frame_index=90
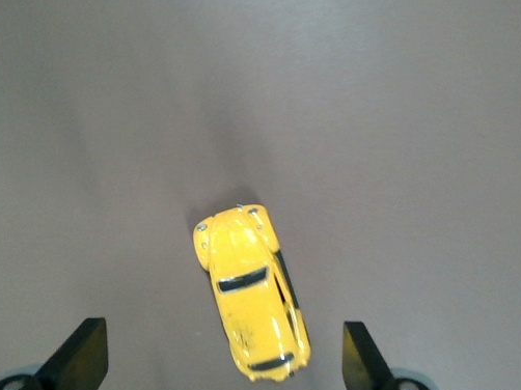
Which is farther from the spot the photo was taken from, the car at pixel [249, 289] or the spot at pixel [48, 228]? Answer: The spot at pixel [48, 228].
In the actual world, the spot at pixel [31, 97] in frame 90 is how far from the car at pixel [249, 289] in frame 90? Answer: 181 millimetres.
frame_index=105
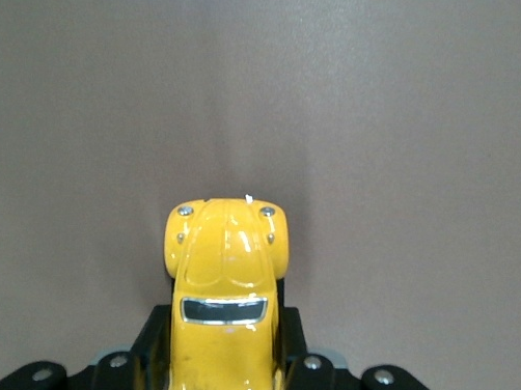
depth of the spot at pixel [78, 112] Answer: 166 millimetres.
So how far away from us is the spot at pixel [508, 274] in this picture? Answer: 175 millimetres.
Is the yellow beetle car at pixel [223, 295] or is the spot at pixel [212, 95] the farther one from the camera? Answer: The spot at pixel [212, 95].
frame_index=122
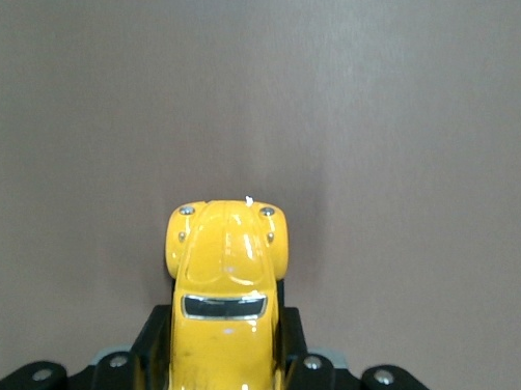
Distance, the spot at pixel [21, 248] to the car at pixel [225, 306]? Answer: 95 millimetres.
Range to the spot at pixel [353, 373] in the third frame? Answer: 171 millimetres.
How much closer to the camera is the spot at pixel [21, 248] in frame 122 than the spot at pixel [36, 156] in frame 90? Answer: 83 millimetres.
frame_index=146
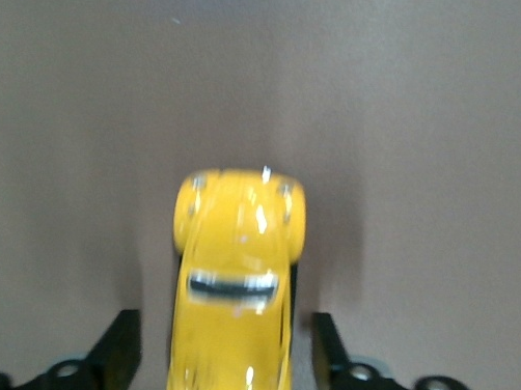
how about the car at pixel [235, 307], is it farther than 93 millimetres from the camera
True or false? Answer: True.
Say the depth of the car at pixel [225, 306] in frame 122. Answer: 136 millimetres.
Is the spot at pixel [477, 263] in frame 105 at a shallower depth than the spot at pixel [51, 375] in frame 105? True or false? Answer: False.
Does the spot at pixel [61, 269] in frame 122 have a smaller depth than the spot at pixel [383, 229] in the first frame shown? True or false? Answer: True.
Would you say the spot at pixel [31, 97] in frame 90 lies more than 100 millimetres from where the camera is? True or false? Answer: True.
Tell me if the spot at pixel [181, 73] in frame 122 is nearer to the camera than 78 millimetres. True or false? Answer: False.
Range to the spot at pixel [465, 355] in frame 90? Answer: 252 millimetres.
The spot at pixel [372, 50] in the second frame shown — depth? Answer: 171 millimetres.
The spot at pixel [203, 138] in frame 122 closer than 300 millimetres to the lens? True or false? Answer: True.
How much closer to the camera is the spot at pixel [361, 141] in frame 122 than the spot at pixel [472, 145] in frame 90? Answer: 70 millimetres.
